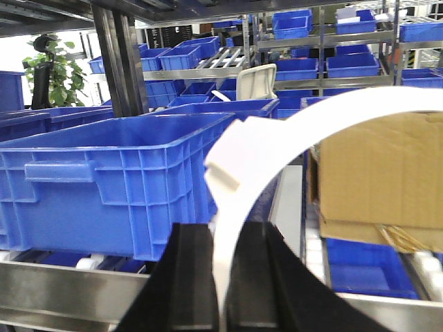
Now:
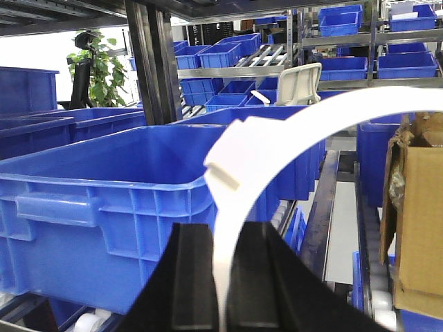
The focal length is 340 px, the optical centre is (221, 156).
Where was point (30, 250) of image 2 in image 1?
[33, 211]
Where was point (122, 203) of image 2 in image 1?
[113, 163]
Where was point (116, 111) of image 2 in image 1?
[84, 109]
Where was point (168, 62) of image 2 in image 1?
[134, 63]
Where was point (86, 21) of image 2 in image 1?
[52, 25]
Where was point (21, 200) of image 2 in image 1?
[29, 167]
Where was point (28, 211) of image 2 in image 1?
[34, 175]
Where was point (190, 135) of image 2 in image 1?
[158, 124]
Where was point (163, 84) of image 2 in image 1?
[130, 81]
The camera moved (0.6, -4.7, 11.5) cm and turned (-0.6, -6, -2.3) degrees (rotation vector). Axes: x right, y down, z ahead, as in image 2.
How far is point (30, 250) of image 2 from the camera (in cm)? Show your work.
In image 1: (33, 211)
Lens distortion: small
Corrected for the turn = (33, 211) rotated by (0.6, 6, 2.3) degrees = (75, 198)
Disparity in y = 198 − 250 = -52 px
Pixels from centre = 198 − 156 = 42 px
Depth = (focal length × move down − pixels from centre × move ahead) ÷ disparity = (340 × (-4.7) − 42 × 11.5) ÷ (-52) = (-1598 − 483) ÷ (-52) = -2081 ÷ (-52) = 40.0 cm
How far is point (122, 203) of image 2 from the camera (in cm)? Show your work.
In image 1: (113, 163)
Lens distortion: small
Corrected for the turn = (113, 163) rotated by (0.6, 6, 2.3) degrees = (151, 156)
Disparity in y = 156 − 203 = -47 px
Pixels from centre = 156 − 156 = 0 px
Depth = (focal length × move down − pixels from centre × move ahead) ÷ disparity = (340 × (-4.7) − 0 × 11.5) ÷ (-47) = (-1598 − 0) ÷ (-47) = -1598 ÷ (-47) = 34.0 cm
